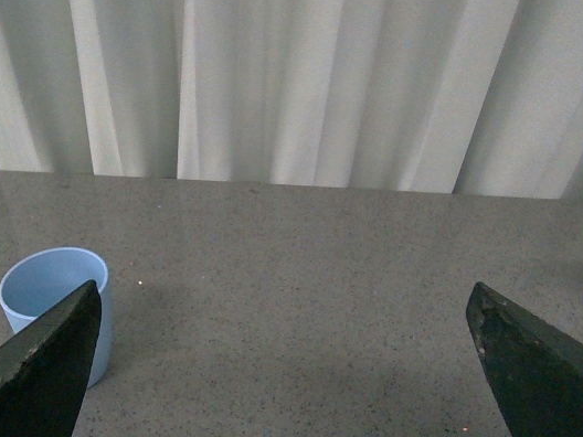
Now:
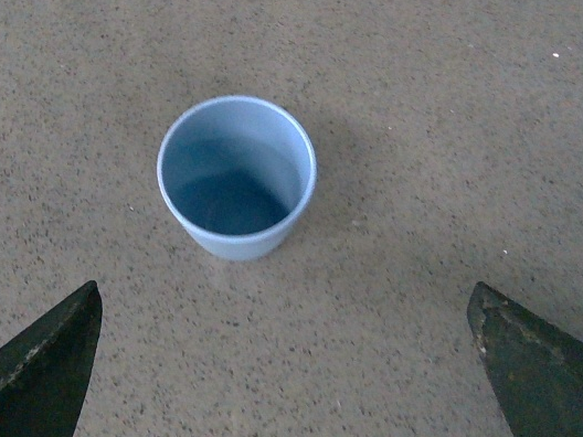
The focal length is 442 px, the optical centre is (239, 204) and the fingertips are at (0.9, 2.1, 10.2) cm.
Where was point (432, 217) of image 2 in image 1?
[225, 327]
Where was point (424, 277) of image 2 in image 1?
[227, 366]
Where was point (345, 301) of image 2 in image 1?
[170, 399]
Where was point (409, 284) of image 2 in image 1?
[217, 373]
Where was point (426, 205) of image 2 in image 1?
[219, 321]
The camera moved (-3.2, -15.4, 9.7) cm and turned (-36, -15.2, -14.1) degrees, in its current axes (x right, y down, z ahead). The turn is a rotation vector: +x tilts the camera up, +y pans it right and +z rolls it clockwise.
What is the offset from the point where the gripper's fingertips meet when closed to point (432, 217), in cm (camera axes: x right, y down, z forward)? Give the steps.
In image 1: (225, 327)
Lens distortion: small
Without the rotation = (225, 327) rotated by (36, 15.2, 14.1) degrees = (354, 48)
Shift in y = 48 - 217 = -169 px
Pixels from centre = 48 - 204 = -156 px
Depth = (focal length · move down - pixels from centre · move ahead) / shift = (442 · (-15.4) - (-156) · 9.7) / (-169) = (-6806.8 - (-1513.2)) / (-169) = -5293.6 / (-169) = 31.3 cm
Right of the camera = (x - centre x) · depth / focal length = (432 - 239) · 31.3 / 442 = 13.7 cm
Down from the camera = (y - centre y) · depth / focal length = (217 - 204) · 31.3 / 442 = 0.9 cm
From the fingertips = (right, down, depth) - fingertips = (13.7, 0.9, 31.3) - (0.9, 2.1, 10.2) = (12.8, -1.2, 21.1) cm
Would the fingertips close on that exact spot? no
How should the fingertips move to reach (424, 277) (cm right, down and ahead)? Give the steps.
In image 1: (227, 366)
Lens distortion: small
Without the rotation = (227, 366) rotated by (36, 15.2, 14.1) degrees = (344, 87)
Shift in y = 87 - 277 = -190 px
Pixels from centre = 87 - 204 = -117 px
Depth = (focal length · move down - pixels from centre · move ahead) / shift = (442 · (-15.4) - (-117) · 9.7) / (-190) = (-6806.8 - (-1134.9)) / (-190) = -5671.9 / (-190) = 29.9 cm
Right of the camera = (x - centre x) · depth / focal length = (424 - 239) · 29.9 / 442 = 12.5 cm
Down from the camera = (y - centre y) · depth / focal length = (277 - 204) · 29.9 / 442 = 4.9 cm
From the fingertips = (right, down, depth) - fingertips = (12.5, 4.9, 29.9) - (0.9, 2.1, 10.2) = (11.6, 2.8, 19.7) cm
Would the fingertips close on that exact spot? no
